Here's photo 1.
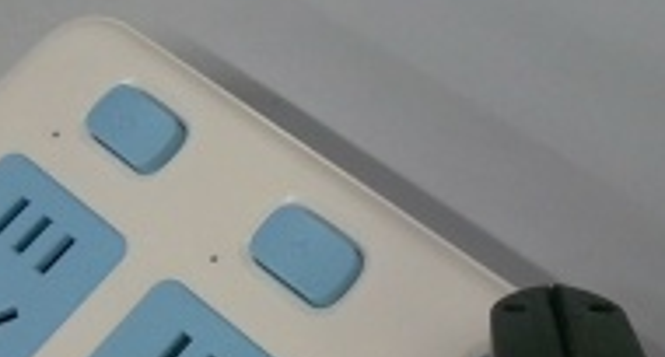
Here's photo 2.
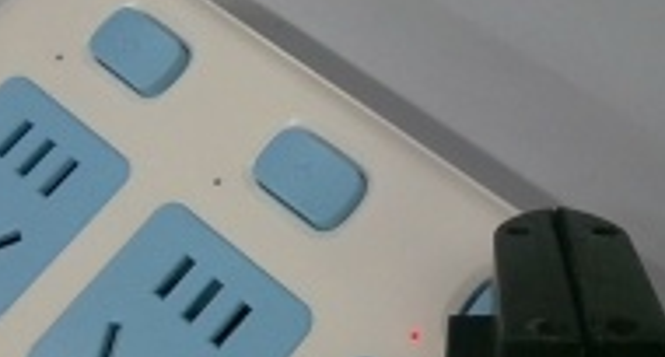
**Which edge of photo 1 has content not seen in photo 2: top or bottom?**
Top.

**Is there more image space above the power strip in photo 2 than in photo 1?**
No.

